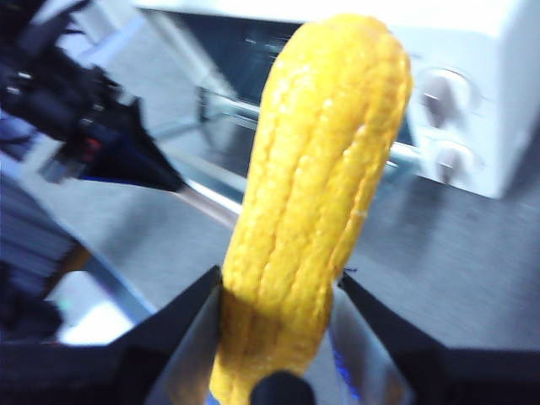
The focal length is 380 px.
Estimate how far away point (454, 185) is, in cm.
34.6
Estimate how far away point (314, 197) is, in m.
0.100
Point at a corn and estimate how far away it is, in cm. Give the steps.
Position in the image: (316, 186)
Edges: (245, 193), (359, 232)
Size in the image = √((359 - 245)² + (232 - 193)²) = 120 px
Real size ≈ 3.3 cm
Distance = focal length · real size / size in the image = 380 · 3.3 / 120 = 10.4 cm
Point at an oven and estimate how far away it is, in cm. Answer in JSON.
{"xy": [507, 83], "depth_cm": 23.0}
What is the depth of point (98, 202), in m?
0.618
